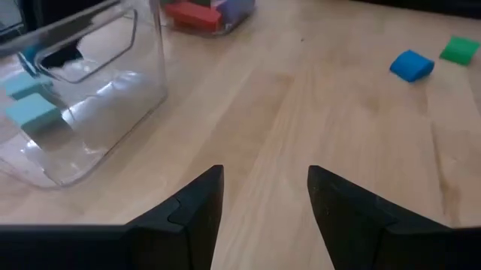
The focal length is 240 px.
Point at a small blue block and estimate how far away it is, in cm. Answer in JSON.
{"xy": [411, 67], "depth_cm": 26.6}
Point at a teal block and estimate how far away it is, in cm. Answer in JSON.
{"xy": [32, 112], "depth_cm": 20.4}
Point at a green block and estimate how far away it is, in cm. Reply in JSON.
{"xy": [458, 52], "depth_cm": 29.1}
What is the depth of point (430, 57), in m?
0.309
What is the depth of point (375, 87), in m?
0.265
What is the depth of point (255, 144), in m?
0.209
